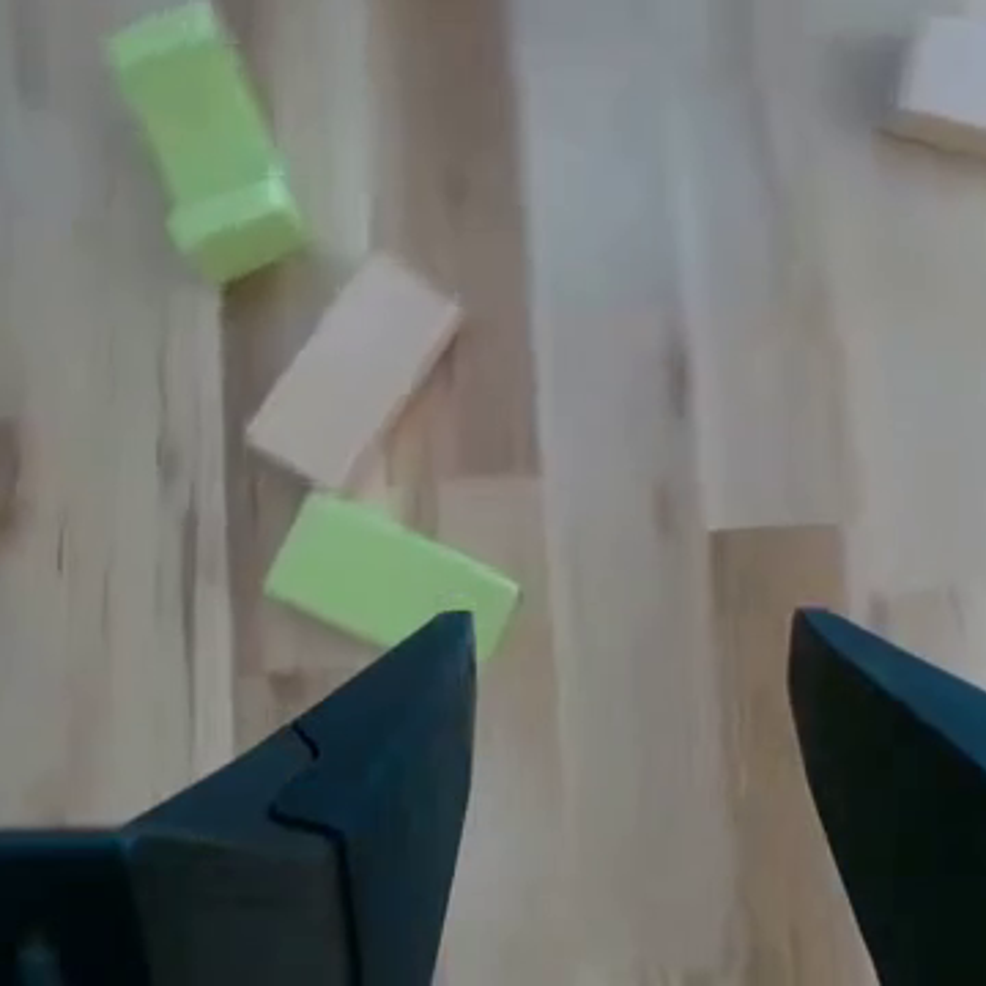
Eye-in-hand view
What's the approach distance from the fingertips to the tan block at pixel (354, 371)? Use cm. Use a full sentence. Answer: Only counting the approach direction, the tan block at pixel (354, 371) is forward of the fingertip plane by 14.4 cm.
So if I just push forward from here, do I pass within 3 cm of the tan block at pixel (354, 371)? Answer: No
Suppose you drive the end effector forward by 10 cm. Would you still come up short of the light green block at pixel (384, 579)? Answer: Yes
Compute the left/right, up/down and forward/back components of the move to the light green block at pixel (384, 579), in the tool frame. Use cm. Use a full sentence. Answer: The TCP reaches the light green block at pixel (384, 579) after a tool-frame translation of 5.8 cm to the left, 5.0 cm down and 12.1 cm forward.
